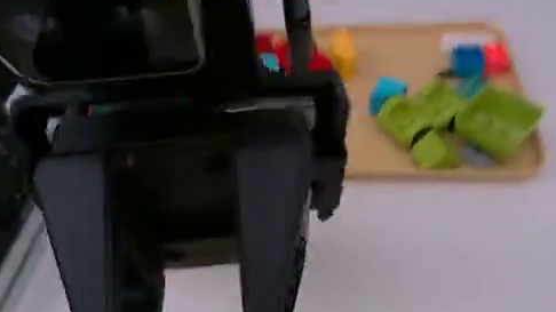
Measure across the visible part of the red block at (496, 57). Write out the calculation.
Physical span ≈ 3.9 cm
Opposite edges: (496, 42), (498, 73)
Apparent span = sqrt((498 - 496)^2 + (73 - 42)^2) = 31 px
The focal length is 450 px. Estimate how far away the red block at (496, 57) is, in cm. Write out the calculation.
Depth = focal length * physical span / apparent span = 450 * 3.9 / 31 = 56.6 cm
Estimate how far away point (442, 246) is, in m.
0.41
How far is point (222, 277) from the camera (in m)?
0.42
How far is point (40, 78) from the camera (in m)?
0.10
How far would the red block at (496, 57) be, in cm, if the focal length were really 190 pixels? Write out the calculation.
Depth = focal length * physical span / apparent span = 190 * 3.9 / 31 = 23.9 cm
